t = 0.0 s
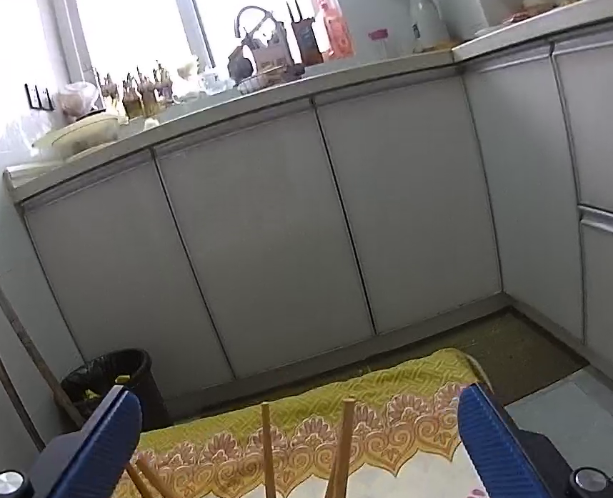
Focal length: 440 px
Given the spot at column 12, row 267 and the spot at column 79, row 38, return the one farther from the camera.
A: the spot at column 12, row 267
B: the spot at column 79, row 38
B: the spot at column 79, row 38
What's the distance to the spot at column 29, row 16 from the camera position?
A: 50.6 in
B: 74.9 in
A: 50.6 in
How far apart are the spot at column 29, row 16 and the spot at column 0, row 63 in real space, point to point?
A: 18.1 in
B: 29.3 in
A: 18.1 in
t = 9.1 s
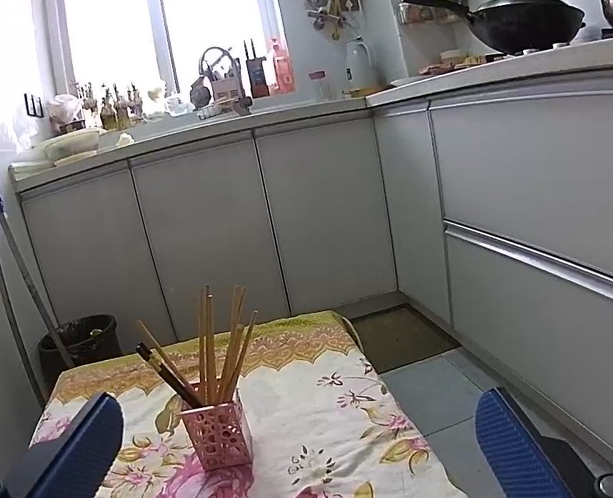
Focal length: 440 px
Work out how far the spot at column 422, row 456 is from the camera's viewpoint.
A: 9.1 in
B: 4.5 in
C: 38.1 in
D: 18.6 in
D: 18.6 in
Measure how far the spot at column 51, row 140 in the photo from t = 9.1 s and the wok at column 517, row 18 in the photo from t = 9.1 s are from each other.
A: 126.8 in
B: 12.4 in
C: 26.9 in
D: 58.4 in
D: 58.4 in
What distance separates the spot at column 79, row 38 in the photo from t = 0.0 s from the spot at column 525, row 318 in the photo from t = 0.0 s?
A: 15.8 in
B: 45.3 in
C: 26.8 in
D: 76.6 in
D: 76.6 in
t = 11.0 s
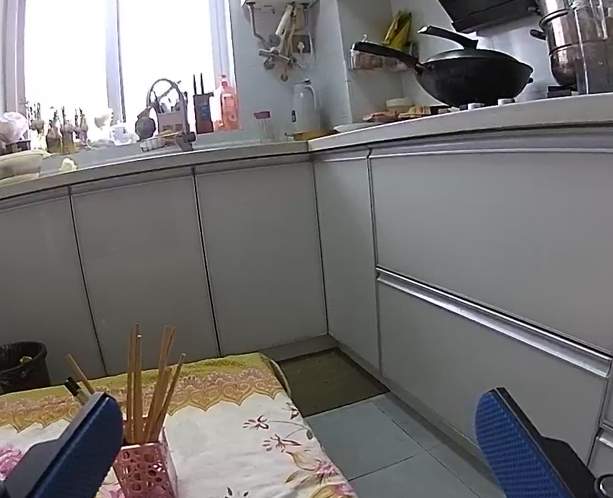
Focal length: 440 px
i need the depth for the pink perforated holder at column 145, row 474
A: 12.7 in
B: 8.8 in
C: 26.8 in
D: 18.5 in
D: 18.5 in
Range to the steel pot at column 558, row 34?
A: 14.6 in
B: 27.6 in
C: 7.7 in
B: 27.6 in
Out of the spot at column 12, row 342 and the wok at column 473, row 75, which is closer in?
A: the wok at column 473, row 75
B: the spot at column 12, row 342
A: the wok at column 473, row 75
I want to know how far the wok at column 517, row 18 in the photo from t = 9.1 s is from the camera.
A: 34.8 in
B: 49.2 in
A: 34.8 in
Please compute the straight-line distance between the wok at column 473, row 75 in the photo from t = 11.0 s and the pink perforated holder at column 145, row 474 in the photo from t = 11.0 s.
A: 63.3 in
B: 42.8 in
B: 42.8 in
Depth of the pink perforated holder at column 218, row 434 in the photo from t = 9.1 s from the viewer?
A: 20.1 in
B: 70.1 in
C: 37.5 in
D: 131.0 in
A: 20.1 in
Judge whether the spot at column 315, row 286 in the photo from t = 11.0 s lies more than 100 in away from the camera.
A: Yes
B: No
B: No
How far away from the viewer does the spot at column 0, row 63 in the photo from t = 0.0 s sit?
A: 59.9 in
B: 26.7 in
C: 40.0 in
C: 40.0 in
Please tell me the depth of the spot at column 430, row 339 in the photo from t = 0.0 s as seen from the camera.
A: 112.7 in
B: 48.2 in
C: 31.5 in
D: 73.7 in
B: 48.2 in
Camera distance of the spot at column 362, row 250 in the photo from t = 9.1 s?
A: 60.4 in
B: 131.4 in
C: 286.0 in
A: 60.4 in
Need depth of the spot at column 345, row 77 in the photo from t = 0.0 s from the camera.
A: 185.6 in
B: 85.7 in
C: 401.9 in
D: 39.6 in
D: 39.6 in
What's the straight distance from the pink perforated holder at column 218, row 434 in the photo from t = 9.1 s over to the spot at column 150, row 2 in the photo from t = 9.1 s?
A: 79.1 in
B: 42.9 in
A: 79.1 in
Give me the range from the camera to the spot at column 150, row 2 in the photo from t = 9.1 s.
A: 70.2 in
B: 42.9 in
A: 70.2 in
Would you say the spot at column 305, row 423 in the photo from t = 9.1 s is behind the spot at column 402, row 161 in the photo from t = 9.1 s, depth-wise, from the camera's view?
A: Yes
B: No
B: No
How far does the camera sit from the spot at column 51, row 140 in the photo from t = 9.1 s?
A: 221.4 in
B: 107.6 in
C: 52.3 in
C: 52.3 in
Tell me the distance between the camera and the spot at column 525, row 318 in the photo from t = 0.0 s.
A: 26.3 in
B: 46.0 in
B: 46.0 in
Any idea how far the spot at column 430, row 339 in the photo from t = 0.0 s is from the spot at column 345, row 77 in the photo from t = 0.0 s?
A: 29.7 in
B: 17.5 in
A: 29.7 in
